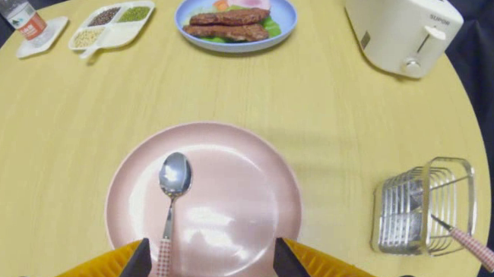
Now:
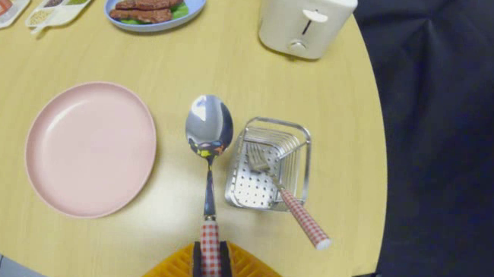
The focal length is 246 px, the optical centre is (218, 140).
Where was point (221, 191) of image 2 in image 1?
[368, 237]
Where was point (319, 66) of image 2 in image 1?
[424, 85]
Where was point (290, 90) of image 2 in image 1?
[409, 116]
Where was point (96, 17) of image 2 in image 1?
[164, 35]
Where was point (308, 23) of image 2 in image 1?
[424, 40]
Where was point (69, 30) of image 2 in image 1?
[130, 53]
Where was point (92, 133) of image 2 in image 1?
[202, 188]
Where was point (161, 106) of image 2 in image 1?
[288, 147]
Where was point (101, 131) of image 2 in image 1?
[216, 186]
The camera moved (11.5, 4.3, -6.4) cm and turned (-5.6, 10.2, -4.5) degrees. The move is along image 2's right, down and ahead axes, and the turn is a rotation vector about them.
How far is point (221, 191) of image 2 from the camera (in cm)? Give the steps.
Same point in image 1: (368, 237)
Lens distortion: too large to triangulate
Estimated depth: about 31.5 cm
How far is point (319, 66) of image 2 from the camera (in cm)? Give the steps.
Same point in image 1: (424, 85)
Lens distortion: too large to triangulate
Estimated depth: about 41.4 cm
